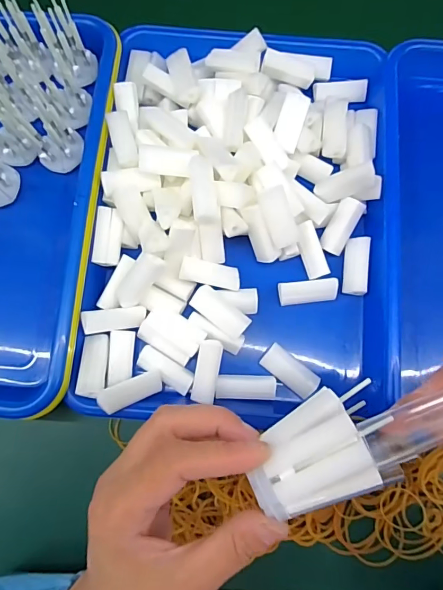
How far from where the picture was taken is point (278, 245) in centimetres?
32.3

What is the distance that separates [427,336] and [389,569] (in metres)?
0.176

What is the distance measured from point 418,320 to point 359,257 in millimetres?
71

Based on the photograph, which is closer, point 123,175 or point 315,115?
point 123,175

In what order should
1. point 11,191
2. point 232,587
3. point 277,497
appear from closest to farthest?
1. point 277,497
2. point 232,587
3. point 11,191

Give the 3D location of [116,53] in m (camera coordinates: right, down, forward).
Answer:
(-0.088, -0.205, 0.353)

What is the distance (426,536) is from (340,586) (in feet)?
0.241

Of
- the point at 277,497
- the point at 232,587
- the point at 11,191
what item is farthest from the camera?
the point at 11,191

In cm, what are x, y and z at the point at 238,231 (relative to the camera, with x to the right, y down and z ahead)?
(1.3, -4.9, 31.7)

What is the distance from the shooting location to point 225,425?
0.203 m

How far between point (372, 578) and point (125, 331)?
0.258 metres

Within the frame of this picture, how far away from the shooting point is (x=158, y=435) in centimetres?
20.1

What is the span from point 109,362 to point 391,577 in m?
0.259

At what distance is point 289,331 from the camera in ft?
1.099

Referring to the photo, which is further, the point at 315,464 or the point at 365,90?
the point at 365,90

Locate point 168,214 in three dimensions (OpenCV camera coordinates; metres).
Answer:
(-0.038, -0.058, 0.301)

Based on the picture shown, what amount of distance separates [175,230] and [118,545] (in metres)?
0.202

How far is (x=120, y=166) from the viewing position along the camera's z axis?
0.330 metres

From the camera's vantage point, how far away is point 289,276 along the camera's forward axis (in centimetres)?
34.1

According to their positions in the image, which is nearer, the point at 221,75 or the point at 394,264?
the point at 394,264

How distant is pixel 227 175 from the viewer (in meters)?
0.315

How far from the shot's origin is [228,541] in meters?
0.191

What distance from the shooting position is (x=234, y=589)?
312mm
